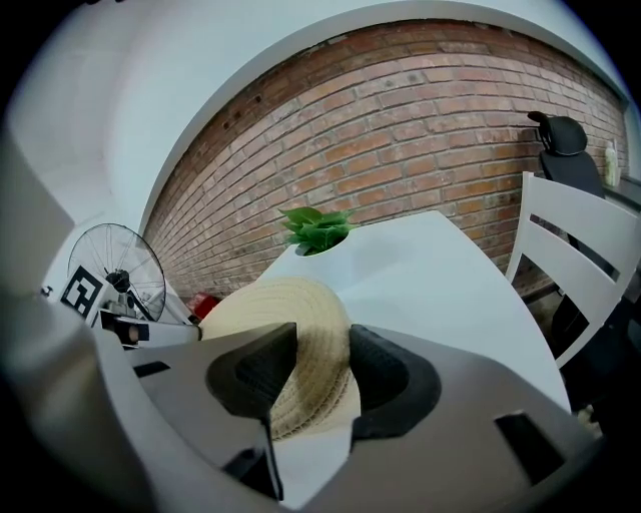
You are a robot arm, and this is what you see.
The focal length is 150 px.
Is the lid near (286, 310) or is point (284, 185) the farther one from the camera? Answer: It would be point (284, 185).
please estimate depth for point (383, 192)
(in centimetres) Answer: I'd estimate 49.9 cm.
How far would I have to move to get from point (215, 266) to the lid near (286, 310) in a straight line (centimetres)? Answer: Looks like 117.4 cm.
Give me the depth of point (405, 120). (in centimetres) Answer: Roughly 36.4 cm from the viewpoint.
Looking at this photo, what's the depth of point (261, 119) (centimetres)? Answer: The camera is 47.2 cm from point (261, 119).
In terms of distance from the camera, does point (215, 266) exceed point (420, 268)? Answer: yes
Please tell me the depth of point (341, 293) as seen from the camera. (in centimetres) Answer: Roughly 28.8 cm from the viewpoint.
How far off is point (341, 293) from point (261, 119) (centimetres)? Answer: Close to 69.2 cm.
